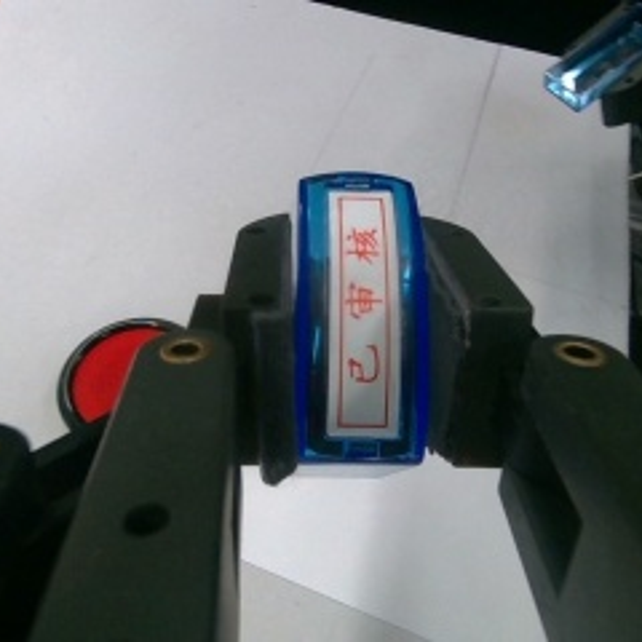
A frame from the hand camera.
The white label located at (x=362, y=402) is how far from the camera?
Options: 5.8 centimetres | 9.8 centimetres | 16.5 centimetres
9.8 centimetres
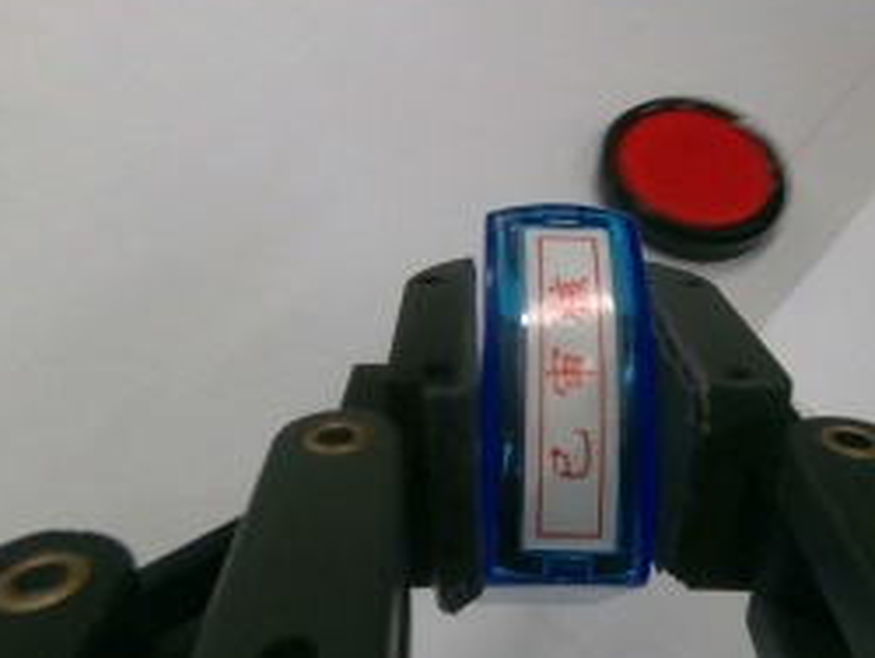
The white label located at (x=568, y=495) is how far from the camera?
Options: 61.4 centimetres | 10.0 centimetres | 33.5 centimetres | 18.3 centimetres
10.0 centimetres
